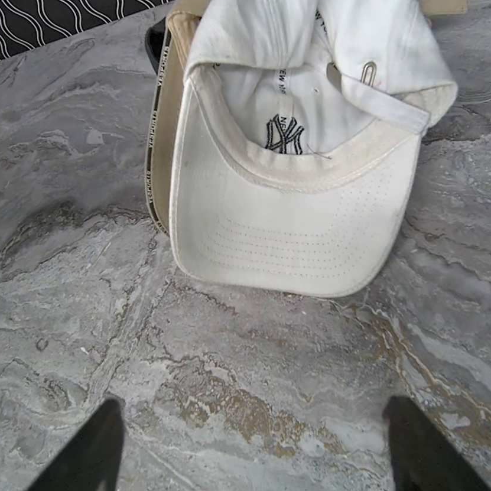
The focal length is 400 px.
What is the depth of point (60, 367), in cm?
36.8
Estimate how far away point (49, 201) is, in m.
0.487
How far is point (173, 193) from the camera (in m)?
0.254
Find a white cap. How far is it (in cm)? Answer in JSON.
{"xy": [318, 76], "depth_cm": 33.8}
